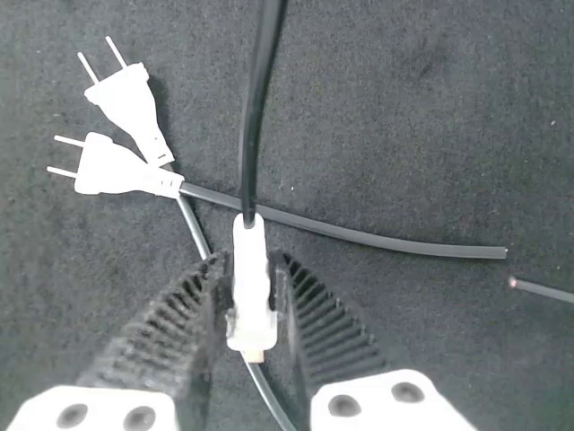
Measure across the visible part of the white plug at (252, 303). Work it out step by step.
Real span ≈ 4.1 cm
Opposite edges: (252, 227), (252, 362)
Apparent span = 362 - 227 = 135 px
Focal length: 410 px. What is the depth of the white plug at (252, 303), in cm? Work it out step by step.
Distance from the camera = focal length * real span / apparent span = 410 * 4.1 / 135 = 12.5 cm
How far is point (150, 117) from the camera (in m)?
0.17
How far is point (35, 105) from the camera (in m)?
0.17
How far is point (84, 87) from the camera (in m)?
0.17
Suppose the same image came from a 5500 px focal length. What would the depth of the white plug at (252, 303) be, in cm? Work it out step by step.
Distance from the camera = focal length * real span / apparent span = 5500 * 4.1 / 135 = 167.0 cm
